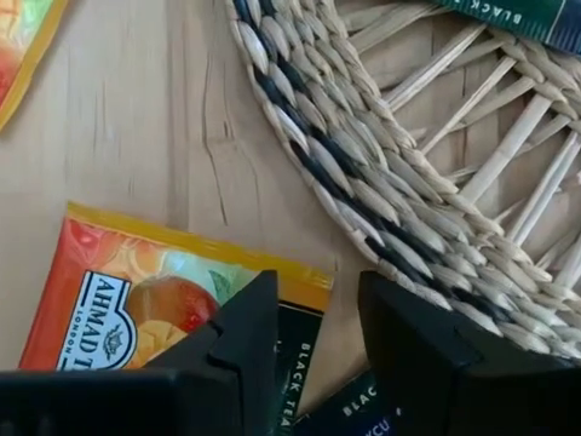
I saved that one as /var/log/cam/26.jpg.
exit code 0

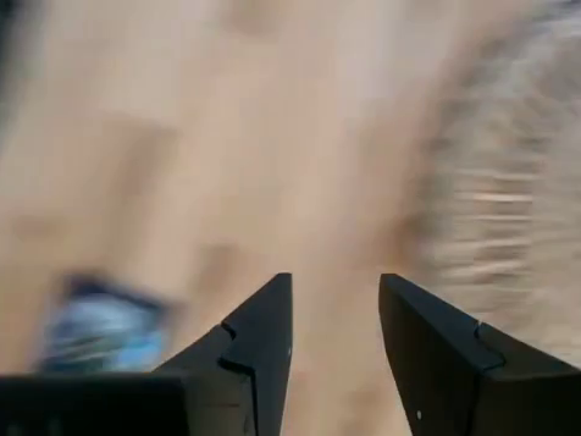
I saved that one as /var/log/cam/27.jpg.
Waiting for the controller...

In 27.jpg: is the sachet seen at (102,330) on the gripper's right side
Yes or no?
No.
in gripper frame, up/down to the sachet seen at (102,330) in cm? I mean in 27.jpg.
Nudge it 8.1 cm down.
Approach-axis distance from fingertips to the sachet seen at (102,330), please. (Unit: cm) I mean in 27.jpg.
Estimated 9.5 cm.
